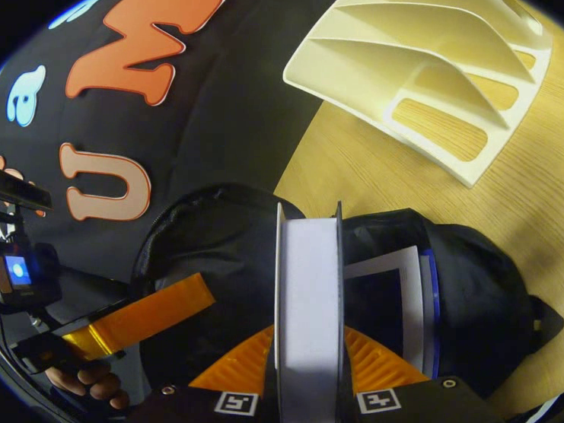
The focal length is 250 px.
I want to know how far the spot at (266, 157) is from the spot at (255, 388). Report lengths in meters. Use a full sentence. The segment joining the spot at (266, 157) and the spot at (255, 388) has a length of 0.647 meters.
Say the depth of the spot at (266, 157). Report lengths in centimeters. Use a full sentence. From the lens, the spot at (266, 157) is about 66.8 centimeters away.
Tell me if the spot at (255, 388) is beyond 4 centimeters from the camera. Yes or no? Yes
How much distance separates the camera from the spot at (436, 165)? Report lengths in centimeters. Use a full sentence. The range from the camera to the spot at (436, 165) is 23.4 centimeters.
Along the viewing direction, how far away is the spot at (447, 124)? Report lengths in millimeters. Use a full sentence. From the lens, the spot at (447, 124) is about 224 millimeters away.
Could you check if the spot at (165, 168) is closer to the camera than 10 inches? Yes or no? No
